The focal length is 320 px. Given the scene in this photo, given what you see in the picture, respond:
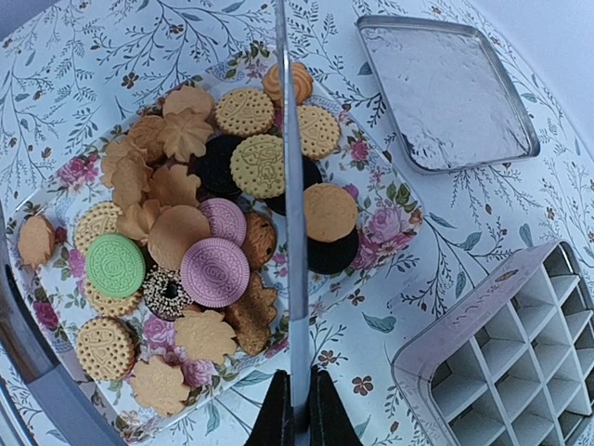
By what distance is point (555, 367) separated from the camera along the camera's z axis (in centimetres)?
17.7

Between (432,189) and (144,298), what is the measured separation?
0.794ft

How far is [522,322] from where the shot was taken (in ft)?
0.653

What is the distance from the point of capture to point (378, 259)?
222mm

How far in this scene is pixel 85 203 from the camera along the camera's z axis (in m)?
0.216

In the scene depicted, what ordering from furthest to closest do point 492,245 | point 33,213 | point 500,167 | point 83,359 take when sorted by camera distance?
point 500,167 > point 492,245 > point 33,213 > point 83,359

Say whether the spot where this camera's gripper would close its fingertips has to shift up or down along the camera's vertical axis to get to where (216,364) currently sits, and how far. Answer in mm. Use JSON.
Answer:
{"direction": "down", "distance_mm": 48}

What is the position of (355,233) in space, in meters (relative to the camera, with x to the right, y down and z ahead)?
(0.040, 0.009, 0.220)

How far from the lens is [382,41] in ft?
0.944

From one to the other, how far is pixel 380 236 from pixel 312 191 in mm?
65

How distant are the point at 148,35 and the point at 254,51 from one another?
124 mm

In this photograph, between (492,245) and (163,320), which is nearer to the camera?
(163,320)

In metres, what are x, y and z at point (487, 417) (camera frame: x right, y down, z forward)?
(0.145, 0.149, 0.179)

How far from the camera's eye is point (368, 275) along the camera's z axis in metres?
0.214

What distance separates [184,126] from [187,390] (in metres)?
0.183

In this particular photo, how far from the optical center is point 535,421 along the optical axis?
0.176 m

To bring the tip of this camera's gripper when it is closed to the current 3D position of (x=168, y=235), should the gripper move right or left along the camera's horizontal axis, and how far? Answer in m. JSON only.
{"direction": "left", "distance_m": 0.082}

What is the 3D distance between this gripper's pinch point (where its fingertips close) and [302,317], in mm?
34

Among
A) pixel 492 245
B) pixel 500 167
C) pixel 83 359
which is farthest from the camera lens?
pixel 500 167

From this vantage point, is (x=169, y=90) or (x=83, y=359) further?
(x=169, y=90)

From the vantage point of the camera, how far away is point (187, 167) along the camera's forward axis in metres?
0.213

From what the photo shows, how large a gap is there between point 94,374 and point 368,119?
0.301 meters

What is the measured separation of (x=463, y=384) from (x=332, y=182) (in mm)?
182

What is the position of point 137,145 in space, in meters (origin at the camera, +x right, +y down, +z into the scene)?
(-0.126, -0.060, 0.223)

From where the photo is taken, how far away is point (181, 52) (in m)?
0.262

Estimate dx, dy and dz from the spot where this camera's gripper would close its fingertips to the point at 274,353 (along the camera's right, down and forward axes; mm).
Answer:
(-17, 34, 101)

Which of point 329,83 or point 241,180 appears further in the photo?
point 329,83
